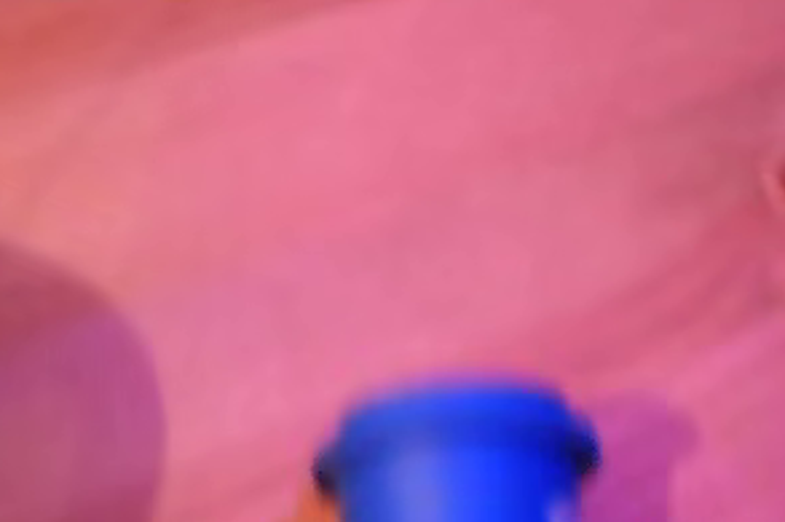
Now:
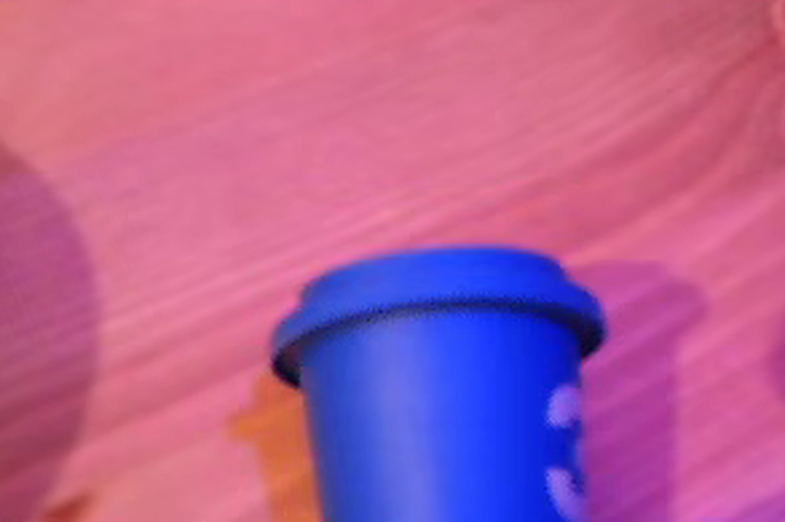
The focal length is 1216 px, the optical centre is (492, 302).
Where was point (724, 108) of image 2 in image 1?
[719, 259]
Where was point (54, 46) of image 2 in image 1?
[136, 199]
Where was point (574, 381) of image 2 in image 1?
[572, 501]
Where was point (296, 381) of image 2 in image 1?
[333, 494]
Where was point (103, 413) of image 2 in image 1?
[165, 517]
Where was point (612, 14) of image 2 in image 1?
[621, 175]
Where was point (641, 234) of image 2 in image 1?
[641, 369]
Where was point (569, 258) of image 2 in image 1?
[577, 387]
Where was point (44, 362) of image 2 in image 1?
[115, 473]
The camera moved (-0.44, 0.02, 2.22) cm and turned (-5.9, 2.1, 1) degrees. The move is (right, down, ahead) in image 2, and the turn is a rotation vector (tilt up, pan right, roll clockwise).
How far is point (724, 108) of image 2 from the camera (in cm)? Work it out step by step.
Same point in image 1: (719, 259)
Lens distortion: small
Corrected for the turn = (719, 259) rotated by (5.9, -2.1, -1) degrees = (673, 130)
Disparity in x = 673 − 724 = -51 px
Pixels from centre = 673 − 492 = 181 px
Depth = (focal length × move right − pixels from centre × move ahead) ÷ disparity = (1216 × (-0.44) − 181 × 2.22) ÷ (-51) = (-535.04 − 401.82) ÷ (-51) = -936.86 ÷ (-51) = 18.4 cm
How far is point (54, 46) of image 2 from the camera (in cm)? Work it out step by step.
Same point in image 1: (136, 199)
Lens distortion: small
Corrected for the turn = (136, 199) rotated by (5.9, -2.1, -1) degrees = (79, 76)
Disparity in y = 76 − 46 = 30 px
Pixels from centre = 76 − 302 = -226 px
Depth = (focal length × move down − pixels from centre × move ahead) ÷ disparity = (1216 × 0.02 − (-226) × 2.22) ÷ 30 = (24.32 − (-501.72)) ÷ 30 = 526.04 ÷ 30 = 17.5 cm
